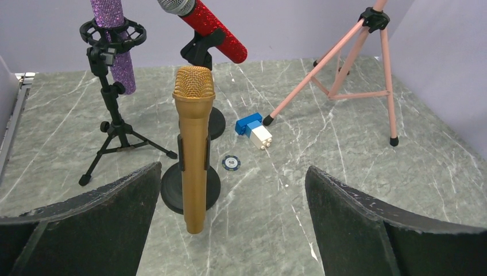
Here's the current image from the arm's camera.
I want to know the distance between the gripper fingertips and the gold mic seen at (194, 156).

around 17.1 centimeters

Give me the fingertip distance to the purple mic seen at (108, 14).

around 35.2 centimeters

Compute the distance along the gripper's forward axis from the finger tips to the round-base stand seen at (170, 191).

around 13.2 centimeters

Measure how far the red mic seen at (205, 20) is from the gripper's fingertips.

around 32.0 centimeters

Do we move right or left to line up with the round-base stand seen at (170, 191)?

left

